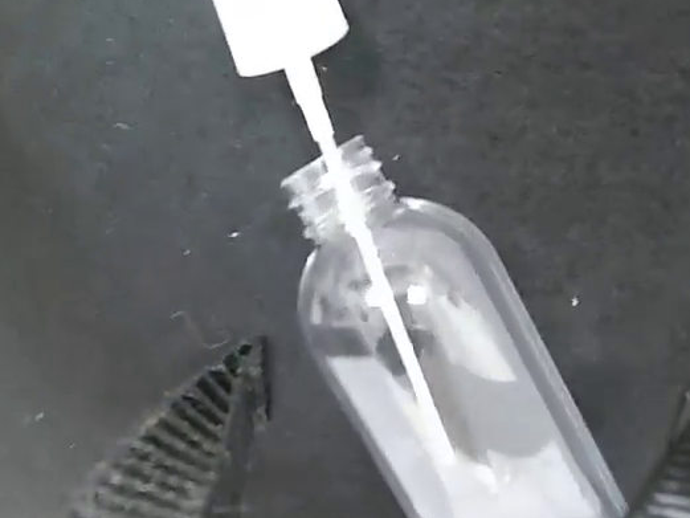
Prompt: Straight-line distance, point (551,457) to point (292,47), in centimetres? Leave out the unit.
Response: 11.6

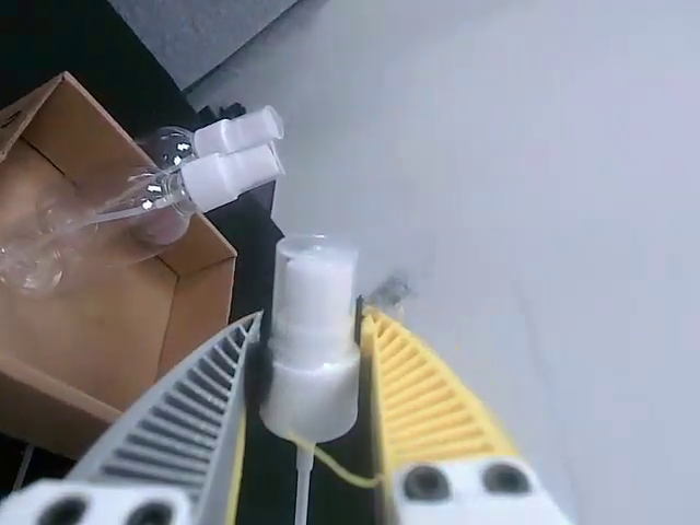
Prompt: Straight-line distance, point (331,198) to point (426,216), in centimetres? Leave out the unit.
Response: 27.4

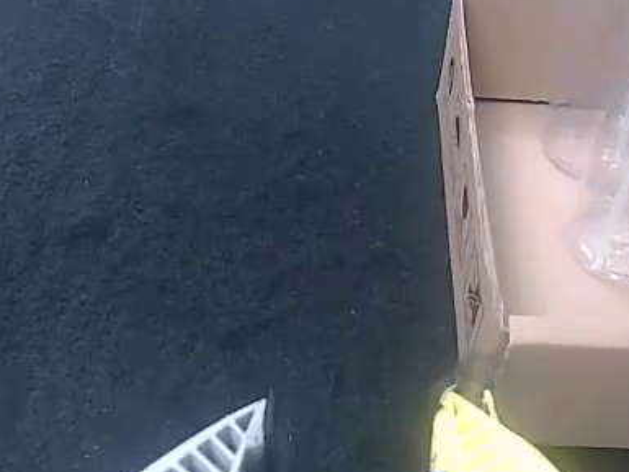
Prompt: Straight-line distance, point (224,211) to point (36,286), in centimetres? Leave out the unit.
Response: 6.1

